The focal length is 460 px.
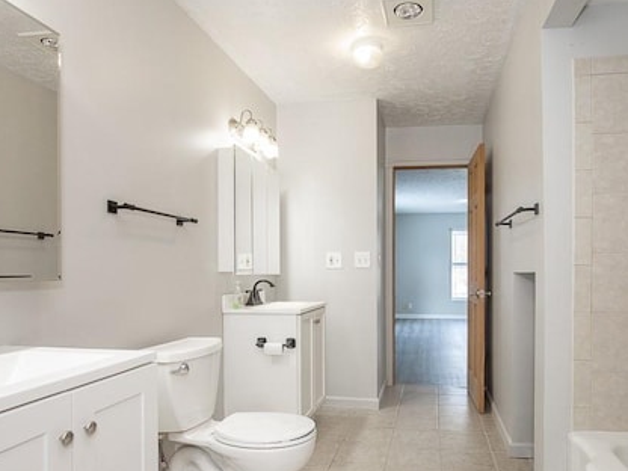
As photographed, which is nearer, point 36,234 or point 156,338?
point 36,234

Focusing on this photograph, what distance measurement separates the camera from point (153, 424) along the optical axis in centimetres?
128

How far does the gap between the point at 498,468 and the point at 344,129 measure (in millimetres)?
2539

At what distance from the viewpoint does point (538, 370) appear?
6.31ft

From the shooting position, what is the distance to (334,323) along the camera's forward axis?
3.51m

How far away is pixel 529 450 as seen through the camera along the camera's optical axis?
2.45 meters

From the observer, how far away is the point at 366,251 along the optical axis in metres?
3.46

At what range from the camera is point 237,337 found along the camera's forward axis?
2652mm

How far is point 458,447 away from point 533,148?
1782 millimetres

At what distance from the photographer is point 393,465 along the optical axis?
2398mm

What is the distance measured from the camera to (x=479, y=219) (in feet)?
11.1

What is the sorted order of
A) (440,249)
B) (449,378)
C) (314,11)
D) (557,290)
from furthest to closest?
(440,249) → (449,378) → (314,11) → (557,290)

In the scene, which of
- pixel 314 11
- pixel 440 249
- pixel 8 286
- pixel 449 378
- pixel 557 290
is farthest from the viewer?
pixel 440 249

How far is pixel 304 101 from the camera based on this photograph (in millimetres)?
3631

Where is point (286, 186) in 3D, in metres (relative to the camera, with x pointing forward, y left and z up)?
(3.69, 0.21, 0.39)

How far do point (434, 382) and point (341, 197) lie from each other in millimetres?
2018

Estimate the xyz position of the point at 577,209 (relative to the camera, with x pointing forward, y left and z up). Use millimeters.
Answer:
(1794, -1093, 109)

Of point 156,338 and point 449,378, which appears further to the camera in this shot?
point 449,378

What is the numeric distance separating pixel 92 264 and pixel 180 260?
57 cm

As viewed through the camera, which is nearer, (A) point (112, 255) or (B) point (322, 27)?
(A) point (112, 255)

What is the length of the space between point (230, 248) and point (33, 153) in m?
1.28

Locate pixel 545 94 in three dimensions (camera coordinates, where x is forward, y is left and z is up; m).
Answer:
(1.86, -0.98, 0.59)

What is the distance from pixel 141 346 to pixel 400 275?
26.4 ft
